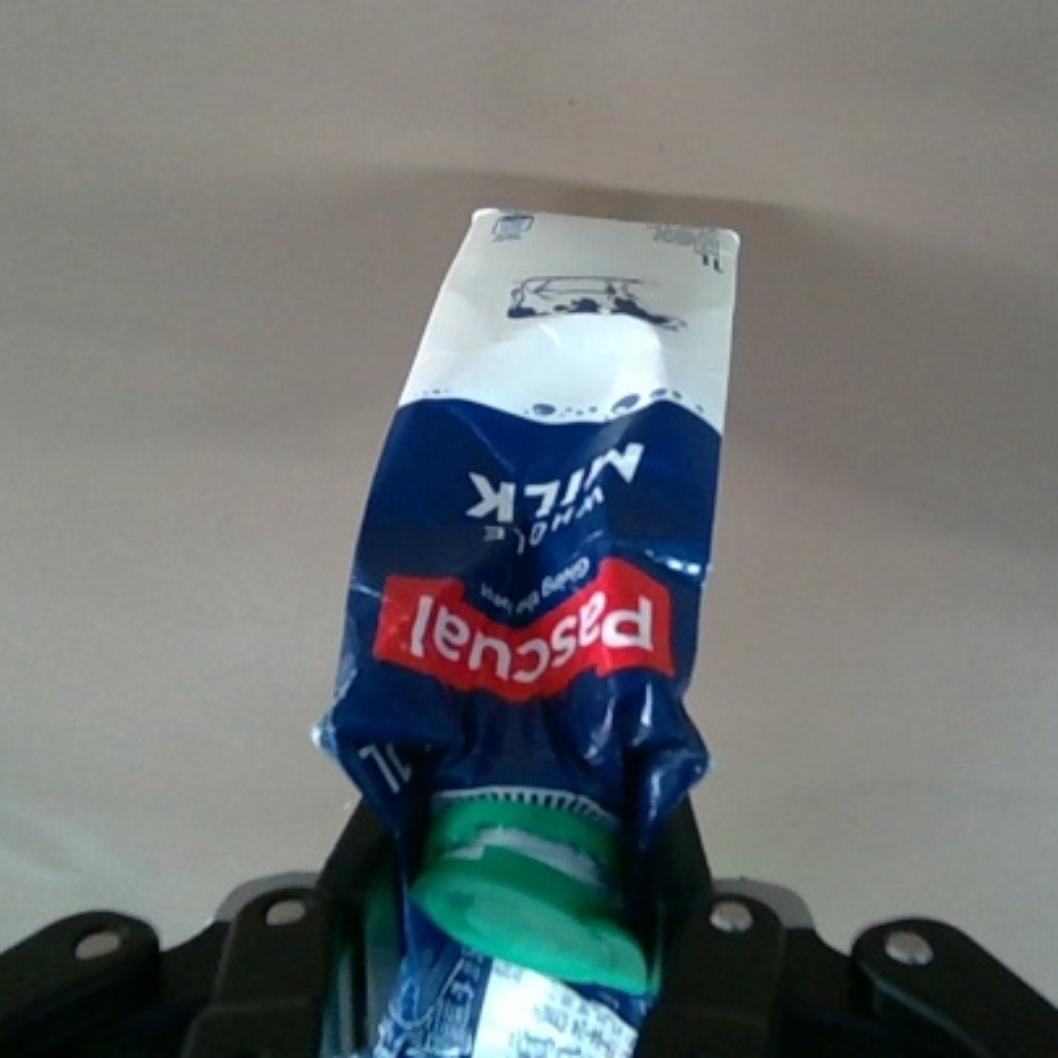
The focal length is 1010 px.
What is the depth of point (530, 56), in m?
0.311
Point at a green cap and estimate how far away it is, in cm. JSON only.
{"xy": [522, 884], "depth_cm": 12.8}
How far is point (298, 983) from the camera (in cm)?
10.4
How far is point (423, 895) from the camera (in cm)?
13.2
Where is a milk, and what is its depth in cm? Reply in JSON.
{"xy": [545, 522], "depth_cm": 16.9}
